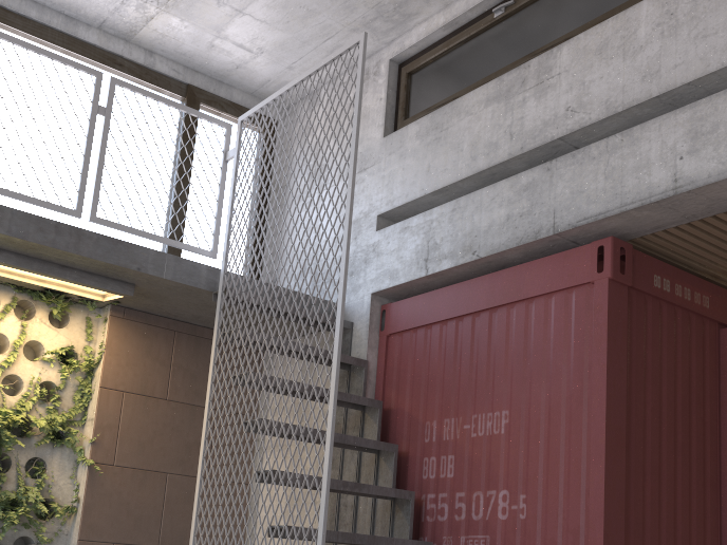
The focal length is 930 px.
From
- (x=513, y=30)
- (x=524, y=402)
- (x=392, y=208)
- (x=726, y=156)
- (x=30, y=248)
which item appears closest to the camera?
(x=726, y=156)

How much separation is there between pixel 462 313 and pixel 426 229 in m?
0.65

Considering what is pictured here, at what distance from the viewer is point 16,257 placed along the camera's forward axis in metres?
5.47

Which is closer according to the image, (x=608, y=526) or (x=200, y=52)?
(x=608, y=526)

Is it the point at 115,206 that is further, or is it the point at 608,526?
the point at 115,206

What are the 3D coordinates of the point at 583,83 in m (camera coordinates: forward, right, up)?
(5.12, 1.19, 1.01)

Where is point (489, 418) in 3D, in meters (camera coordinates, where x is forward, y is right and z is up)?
(5.17, 0.72, -0.83)

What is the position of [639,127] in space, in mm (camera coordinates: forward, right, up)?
(4707, 1380, 718)

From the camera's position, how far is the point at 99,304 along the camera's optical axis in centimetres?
638

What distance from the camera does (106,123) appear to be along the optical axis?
18.7ft

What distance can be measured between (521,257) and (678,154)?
1.17m

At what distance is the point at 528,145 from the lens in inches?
210

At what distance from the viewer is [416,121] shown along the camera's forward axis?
630 cm

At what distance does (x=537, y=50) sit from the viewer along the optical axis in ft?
18.4

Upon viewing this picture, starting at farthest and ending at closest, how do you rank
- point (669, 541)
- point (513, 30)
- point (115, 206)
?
point (115, 206)
point (513, 30)
point (669, 541)

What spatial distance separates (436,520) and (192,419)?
208 centimetres

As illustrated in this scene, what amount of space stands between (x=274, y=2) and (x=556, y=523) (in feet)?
12.9

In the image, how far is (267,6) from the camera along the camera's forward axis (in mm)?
6539

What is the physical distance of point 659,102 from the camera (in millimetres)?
4736

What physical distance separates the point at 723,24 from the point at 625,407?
187 cm

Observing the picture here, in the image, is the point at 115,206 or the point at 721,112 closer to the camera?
the point at 721,112

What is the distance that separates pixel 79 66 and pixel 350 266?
213cm

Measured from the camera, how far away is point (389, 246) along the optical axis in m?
6.19
